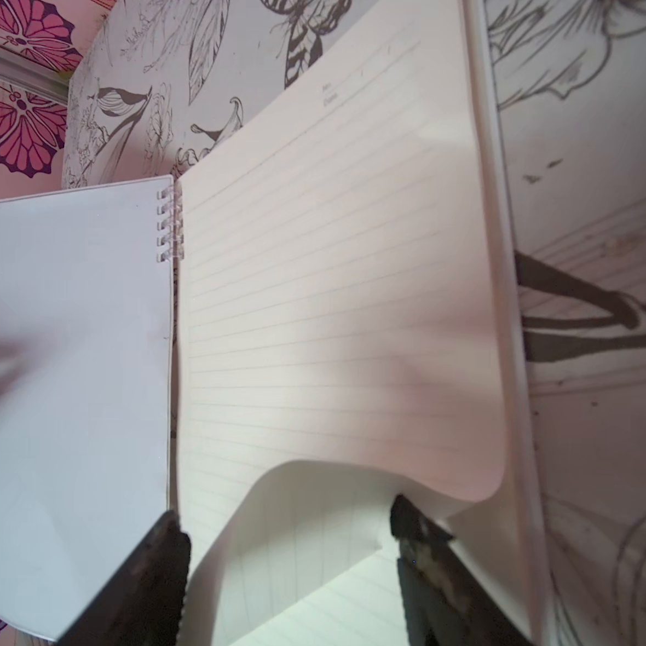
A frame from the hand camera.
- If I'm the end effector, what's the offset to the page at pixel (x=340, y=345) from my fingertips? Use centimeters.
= right by 1.8; up by 2.1; forward by 5.5
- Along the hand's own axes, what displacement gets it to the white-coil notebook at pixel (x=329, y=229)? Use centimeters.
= right by 1.4; up by 5.5; forward by 7.7
